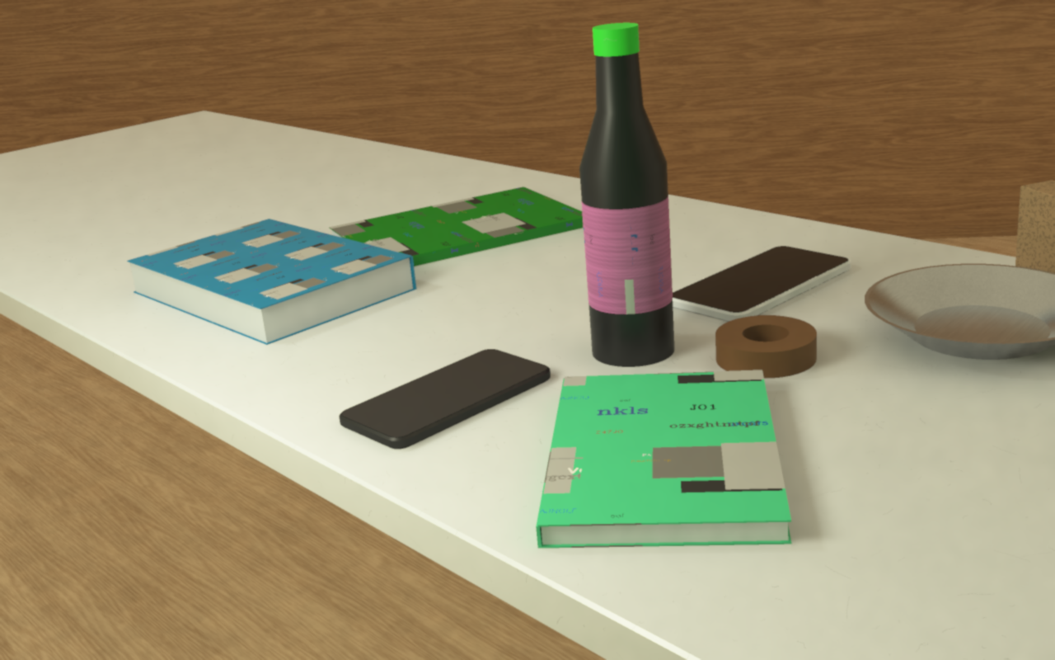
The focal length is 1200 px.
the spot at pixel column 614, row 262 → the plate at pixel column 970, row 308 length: 276 millimetres
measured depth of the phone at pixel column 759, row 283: 961 millimetres
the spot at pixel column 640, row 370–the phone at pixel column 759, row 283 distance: 175 millimetres
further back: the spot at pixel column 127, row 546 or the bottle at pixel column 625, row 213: The spot at pixel column 127, row 546
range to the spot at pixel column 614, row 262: 820 millimetres
